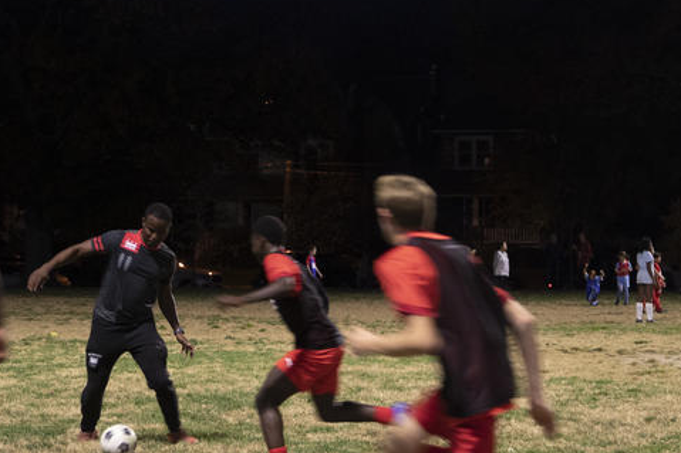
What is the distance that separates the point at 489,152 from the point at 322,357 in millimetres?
67864

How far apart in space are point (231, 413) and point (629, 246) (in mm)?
55983

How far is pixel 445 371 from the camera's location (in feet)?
19.1

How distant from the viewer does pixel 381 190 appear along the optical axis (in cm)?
601

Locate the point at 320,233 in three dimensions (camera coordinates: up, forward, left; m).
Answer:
(-0.31, 61.53, 0.88)

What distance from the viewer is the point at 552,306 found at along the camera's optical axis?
39.2 metres

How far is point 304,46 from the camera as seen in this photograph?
161 ft

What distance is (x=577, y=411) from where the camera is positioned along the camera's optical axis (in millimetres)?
13528

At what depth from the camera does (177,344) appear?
2088cm

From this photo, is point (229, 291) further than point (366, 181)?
No

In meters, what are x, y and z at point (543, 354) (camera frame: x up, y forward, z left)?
(-1.89, 21.08, -2.99)

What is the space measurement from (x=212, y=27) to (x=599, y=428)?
36.4 metres

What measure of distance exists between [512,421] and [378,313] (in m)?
20.8

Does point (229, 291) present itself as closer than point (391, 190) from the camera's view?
No

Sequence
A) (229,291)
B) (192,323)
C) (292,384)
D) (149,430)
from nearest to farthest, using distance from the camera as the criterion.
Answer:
(292,384) < (149,430) < (192,323) < (229,291)

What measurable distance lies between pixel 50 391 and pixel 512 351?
21.7 feet

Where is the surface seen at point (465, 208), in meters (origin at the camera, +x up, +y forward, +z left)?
(1.02, 78.42, -6.86)

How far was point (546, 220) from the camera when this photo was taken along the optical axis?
61.4 metres

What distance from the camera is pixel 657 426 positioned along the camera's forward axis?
488 inches

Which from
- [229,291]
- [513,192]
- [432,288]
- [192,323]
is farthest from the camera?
[513,192]

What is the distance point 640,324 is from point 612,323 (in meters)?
0.69

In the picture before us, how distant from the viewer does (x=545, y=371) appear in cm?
1804

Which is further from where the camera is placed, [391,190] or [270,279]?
[270,279]
